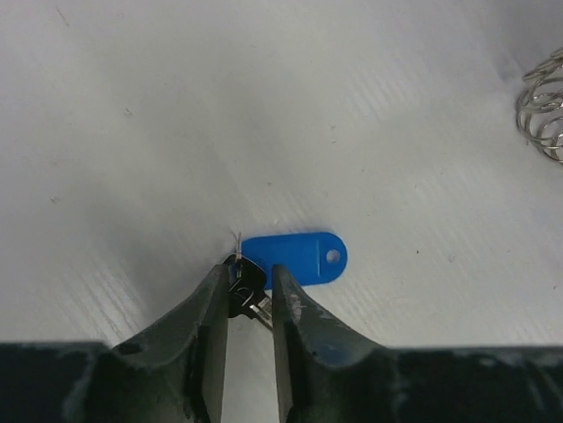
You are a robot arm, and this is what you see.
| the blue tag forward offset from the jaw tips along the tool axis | 0.8 cm |
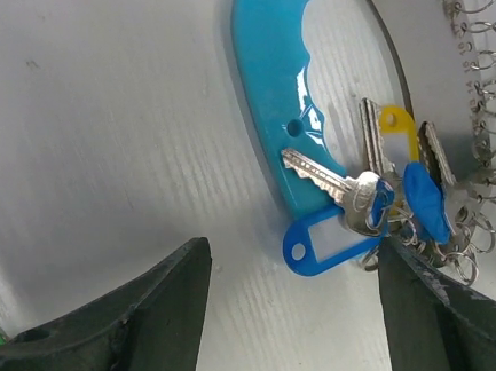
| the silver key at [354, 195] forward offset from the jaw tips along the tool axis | 2.8 cm |
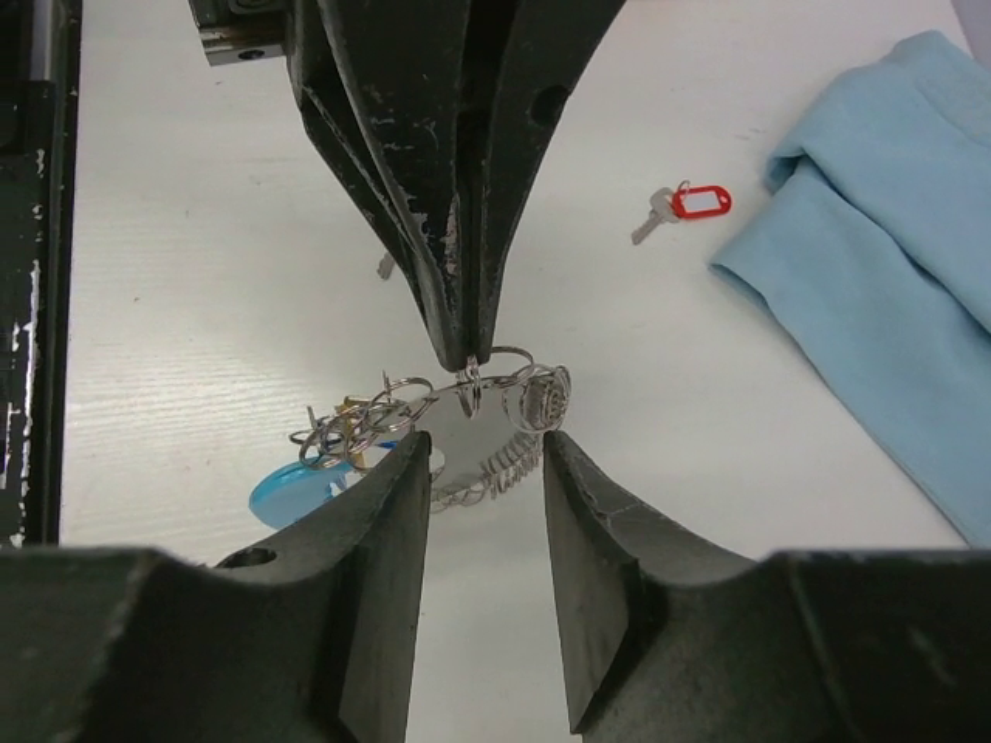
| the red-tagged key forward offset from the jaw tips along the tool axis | 27.6 cm |
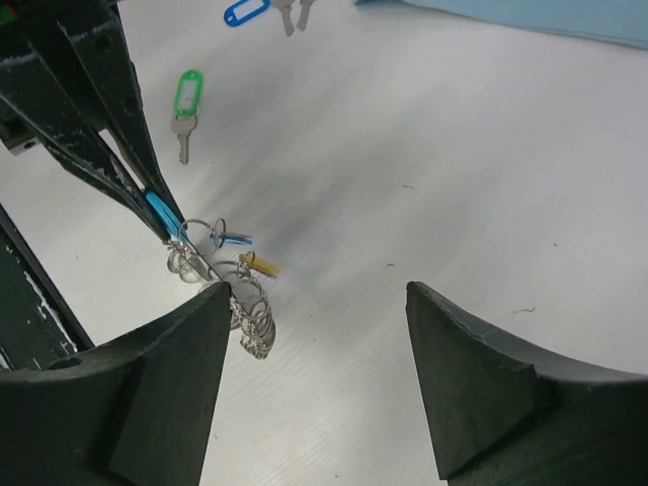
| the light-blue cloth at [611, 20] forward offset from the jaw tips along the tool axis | 26.1 cm |
